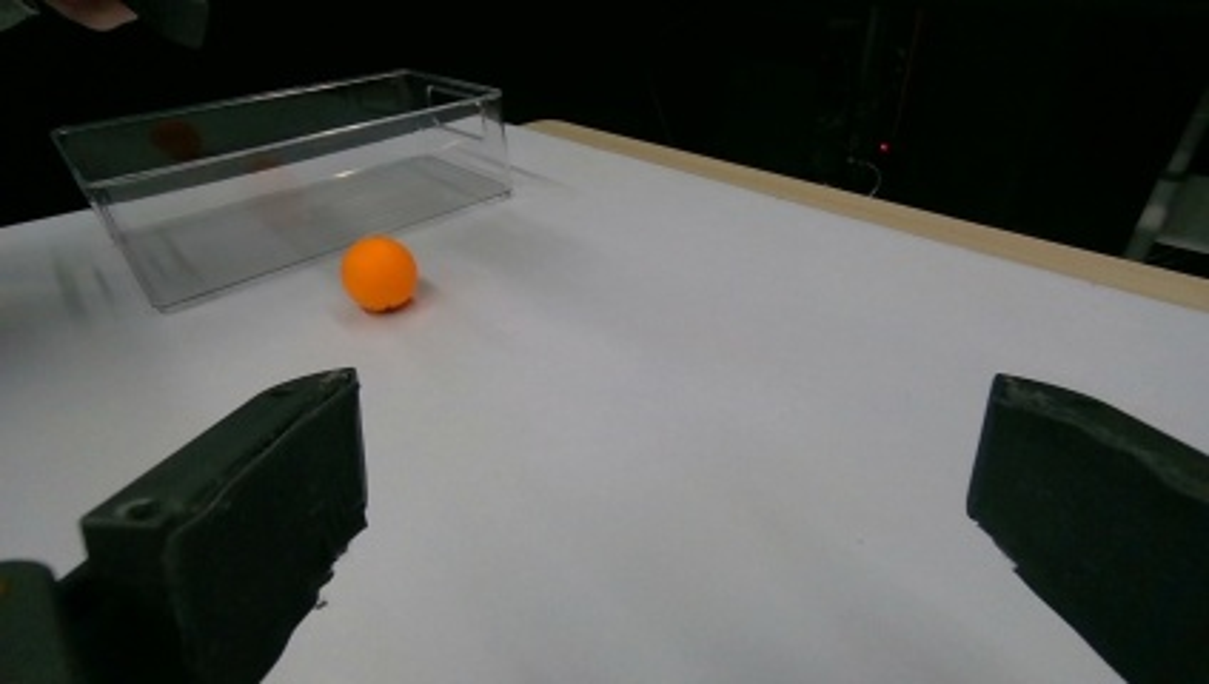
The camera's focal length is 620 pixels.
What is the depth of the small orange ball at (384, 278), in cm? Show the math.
True size ~ 4.0 cm
Endpoints: (352, 246), (406, 300)
Size in the image = sqrt((406 - 352)**2 + (300 - 246)**2) = 76 px
Distance from the camera = focal length * true size / size in the image = 620 * 4.0 / 76 = 32.6 cm
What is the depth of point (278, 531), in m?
0.067
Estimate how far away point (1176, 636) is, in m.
0.067
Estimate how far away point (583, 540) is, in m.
0.208
